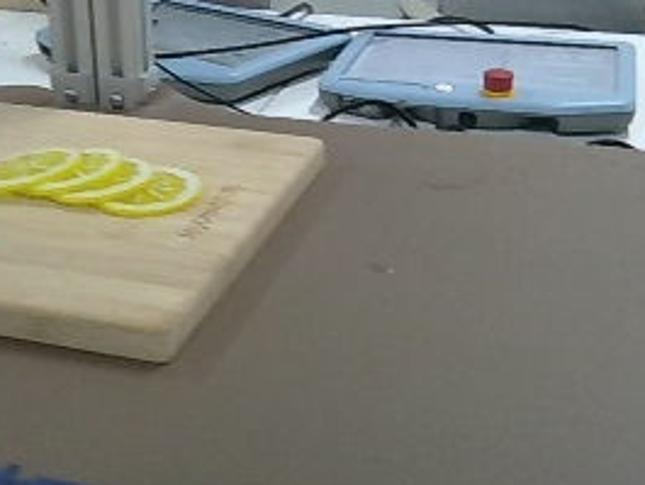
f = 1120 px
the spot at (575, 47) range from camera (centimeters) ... 122.4
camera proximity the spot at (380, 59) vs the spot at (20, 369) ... spot at (20, 369)
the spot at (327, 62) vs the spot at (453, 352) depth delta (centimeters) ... 68.7
